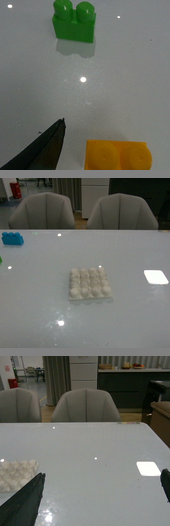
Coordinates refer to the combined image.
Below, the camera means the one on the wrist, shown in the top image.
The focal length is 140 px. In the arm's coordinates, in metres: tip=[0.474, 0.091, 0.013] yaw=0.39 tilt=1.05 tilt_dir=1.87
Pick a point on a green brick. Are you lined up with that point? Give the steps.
Green brick: pixel (74, 22)
Going straight down, the gripper lands at: (101, 138)
Error right in the picture: about -0.050 m
Error up in the picture: about 0.152 m
Picture right, in the arm's axes = (cos(yaw), sin(yaw)) = (cos(0.39), sin(0.39)) = (0.925, 0.380)
Picture up, in the arm's axes = (-sin(yaw), cos(yaw)) = (-0.380, 0.925)
Move = error right * picture right + error up * picture up = -0.050 * (0.925, 0.380) + 0.152 * (-0.380, 0.925) = (-0.104, 0.122) m
New position = tip + move = (0.474, 0.091) + (-0.104, 0.122) = (0.370, 0.213) m
Length of the move = sqrt((-0.104)^2 + 0.122^2) = 0.160 m
Lined up (within 0.02 m)? 0.160 >= 0.02, so no
